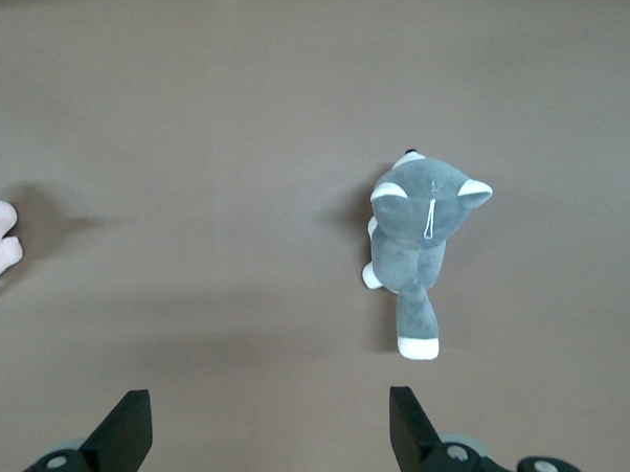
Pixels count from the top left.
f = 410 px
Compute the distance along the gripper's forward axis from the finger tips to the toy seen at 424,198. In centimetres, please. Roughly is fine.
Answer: About 31 cm.
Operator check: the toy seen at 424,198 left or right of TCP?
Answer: Right.
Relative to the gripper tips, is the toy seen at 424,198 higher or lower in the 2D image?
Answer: Higher.
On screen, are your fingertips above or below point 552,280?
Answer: Below.
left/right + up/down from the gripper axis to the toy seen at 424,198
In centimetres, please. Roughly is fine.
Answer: Right 16 cm and up 8 cm.
